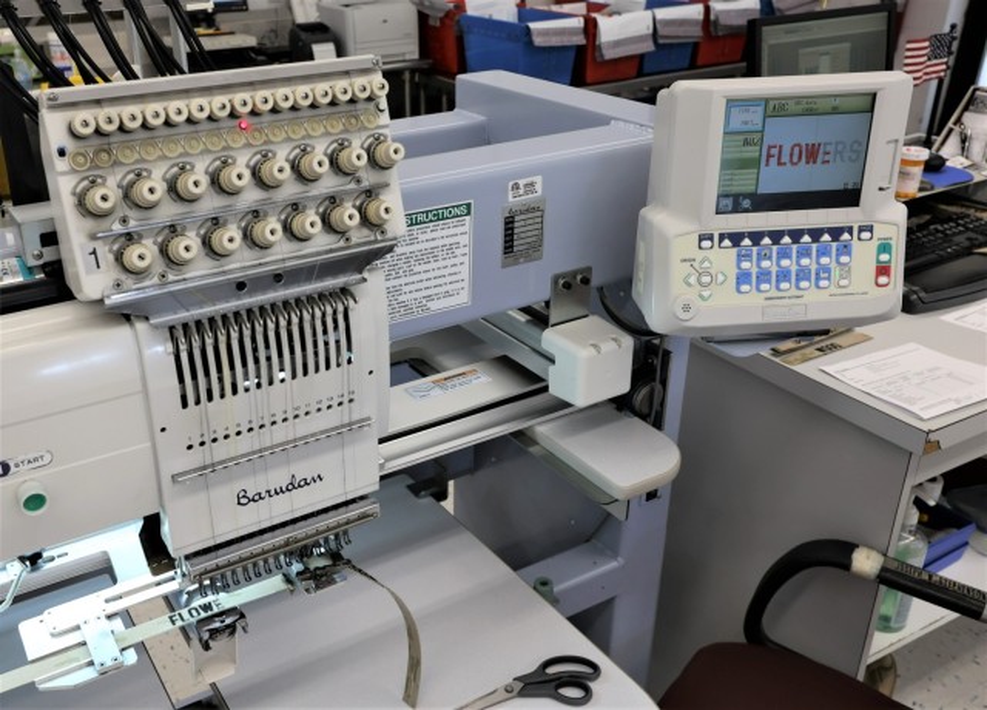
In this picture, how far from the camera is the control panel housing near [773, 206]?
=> Around 1.79 m.
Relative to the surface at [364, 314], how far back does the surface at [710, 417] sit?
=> Around 0.87 m.
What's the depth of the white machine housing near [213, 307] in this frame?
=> Around 1.50 m.
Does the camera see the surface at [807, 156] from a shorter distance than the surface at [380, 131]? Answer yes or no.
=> No.
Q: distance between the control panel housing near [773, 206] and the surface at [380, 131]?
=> Around 0.53 m.
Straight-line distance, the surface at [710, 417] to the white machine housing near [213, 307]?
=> Around 1.17 m.
